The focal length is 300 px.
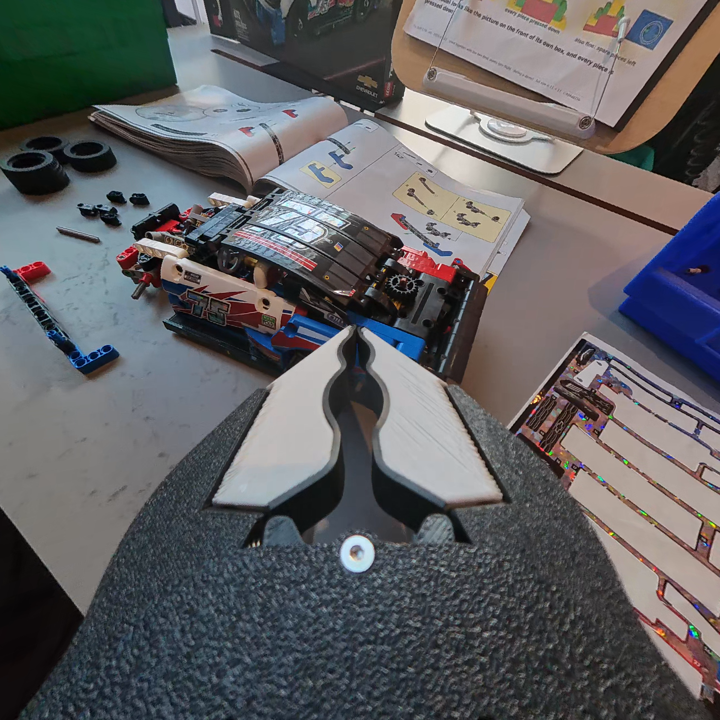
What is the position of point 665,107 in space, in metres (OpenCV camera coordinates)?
(0.326, -0.270, 0.322)

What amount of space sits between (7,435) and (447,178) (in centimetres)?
46.7

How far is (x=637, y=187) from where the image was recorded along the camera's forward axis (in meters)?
0.428

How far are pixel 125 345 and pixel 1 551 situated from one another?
0.603 feet

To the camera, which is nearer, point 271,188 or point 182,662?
point 182,662

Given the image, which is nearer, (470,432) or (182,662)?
(182,662)

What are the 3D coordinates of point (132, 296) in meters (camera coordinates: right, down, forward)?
(-0.163, -0.046, 0.217)

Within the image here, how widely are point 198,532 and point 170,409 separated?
16.0 cm

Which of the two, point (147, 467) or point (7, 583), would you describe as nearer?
point (147, 467)

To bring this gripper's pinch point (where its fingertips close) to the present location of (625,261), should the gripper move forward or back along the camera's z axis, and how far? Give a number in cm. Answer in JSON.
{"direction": "forward", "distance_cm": 17.4}

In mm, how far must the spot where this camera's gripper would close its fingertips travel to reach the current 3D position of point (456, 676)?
127

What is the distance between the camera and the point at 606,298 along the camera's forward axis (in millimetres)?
290

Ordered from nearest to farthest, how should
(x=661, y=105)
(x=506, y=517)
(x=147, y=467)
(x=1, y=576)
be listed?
(x=506, y=517)
(x=147, y=467)
(x=1, y=576)
(x=661, y=105)

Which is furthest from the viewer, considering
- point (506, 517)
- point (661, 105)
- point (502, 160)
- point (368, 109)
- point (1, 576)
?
point (368, 109)

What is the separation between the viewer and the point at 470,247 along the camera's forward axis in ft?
1.024

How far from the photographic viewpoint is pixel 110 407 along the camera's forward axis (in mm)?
188

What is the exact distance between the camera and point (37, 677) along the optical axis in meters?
0.217

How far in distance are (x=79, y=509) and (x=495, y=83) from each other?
0.556 m

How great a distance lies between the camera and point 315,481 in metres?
0.068

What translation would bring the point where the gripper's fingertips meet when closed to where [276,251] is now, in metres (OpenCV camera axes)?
(-0.048, -0.049, 0.023)

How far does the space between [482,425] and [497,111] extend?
449mm

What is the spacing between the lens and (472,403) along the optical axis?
91 millimetres

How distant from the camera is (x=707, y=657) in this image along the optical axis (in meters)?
0.146

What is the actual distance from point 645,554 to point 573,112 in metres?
0.428

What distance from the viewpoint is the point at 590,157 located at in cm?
47.0

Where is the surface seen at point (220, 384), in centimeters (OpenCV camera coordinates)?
(-9.4, 1.6, 20.4)

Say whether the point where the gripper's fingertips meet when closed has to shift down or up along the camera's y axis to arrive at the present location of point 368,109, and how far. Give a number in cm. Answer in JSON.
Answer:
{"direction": "up", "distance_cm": 40.1}
